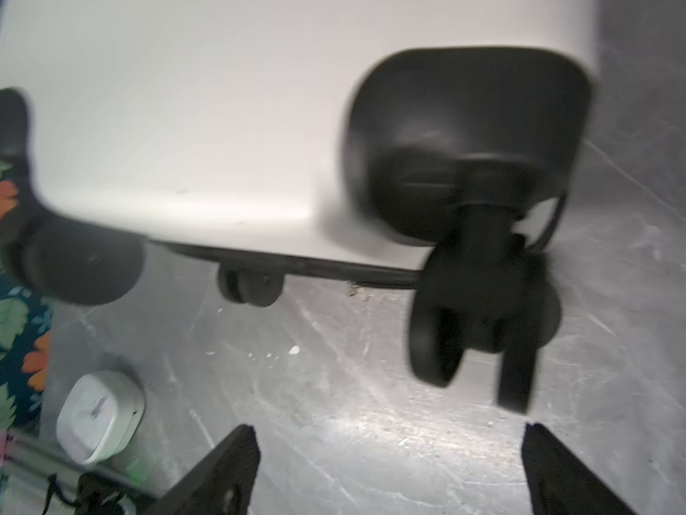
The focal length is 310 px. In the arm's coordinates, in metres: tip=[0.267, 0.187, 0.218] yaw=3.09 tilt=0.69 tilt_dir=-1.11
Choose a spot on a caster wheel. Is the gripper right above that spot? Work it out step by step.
Caster wheel: at (81, 262)
Where the gripper would land: (467, 348)
Offset right in the image ≈ -0.195 m
Offset up in the image ≈ 0.062 m
Image right, in the arm's axes = (cos(yaw), sin(yaw)) = (cos(3.09), sin(3.09)) = (-0.999, 0.052)
Image up, in the arm's axes = (-sin(yaw), cos(yaw)) = (-0.052, -0.999)
Move = offset right × image right + offset up × image up = -0.195 × (-0.999, 0.052) + 0.062 × (-0.052, -0.999) = (0.192, -0.072) m
Target = tip + move = (0.267, 0.187) + (0.192, -0.072) = (0.459, 0.115) m
Length of the move = √(0.192² + (-0.072)²) = 0.205 m
Lined up (within 0.02 m)? 0.205 ≥ 0.02, so no
